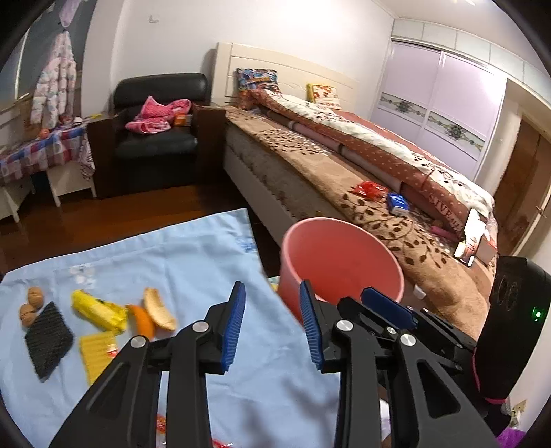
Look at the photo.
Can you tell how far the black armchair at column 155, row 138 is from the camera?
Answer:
Around 109.7 cm
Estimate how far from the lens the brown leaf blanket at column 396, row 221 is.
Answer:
Around 51.0 cm
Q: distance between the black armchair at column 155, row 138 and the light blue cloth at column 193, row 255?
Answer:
Around 118.5 cm
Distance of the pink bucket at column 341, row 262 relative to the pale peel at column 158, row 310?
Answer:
Around 37.4 cm
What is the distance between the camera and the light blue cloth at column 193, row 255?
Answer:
Around 32.0 cm
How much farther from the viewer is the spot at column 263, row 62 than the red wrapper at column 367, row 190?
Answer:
Around 90.0 cm
